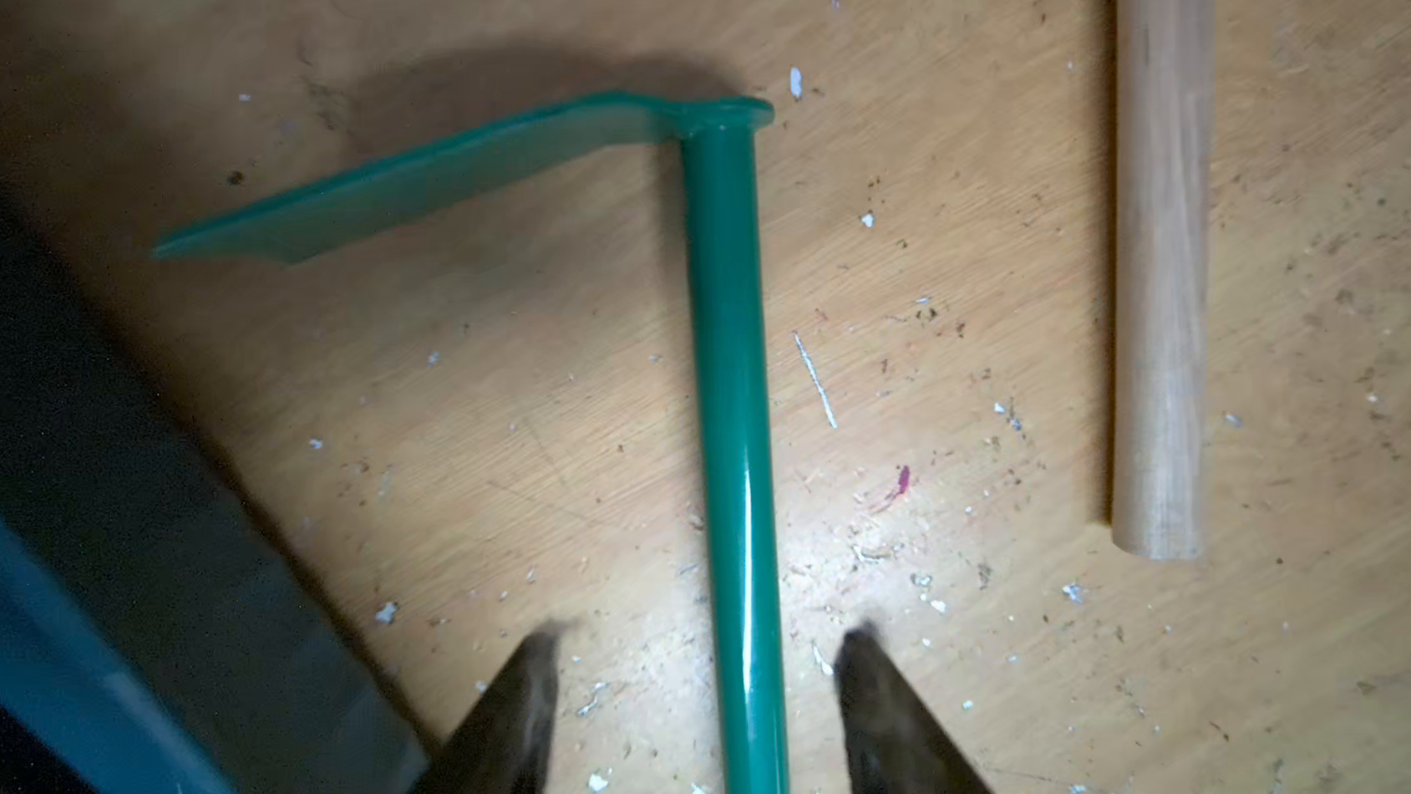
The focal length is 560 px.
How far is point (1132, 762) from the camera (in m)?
0.198
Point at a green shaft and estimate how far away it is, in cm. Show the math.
Pixel: (719, 152)
Endpoints: (705, 484), (771, 480)
Size in pixels = sqrt((771 - 705)^2 + (484 - 480)^2) = 66 px
Actual size: about 1.9 cm
Distance = focal length * actual size / size in pixels = 560 * 1.9 / 66 = 16.1 cm
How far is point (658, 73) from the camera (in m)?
0.164
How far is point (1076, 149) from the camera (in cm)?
17.1
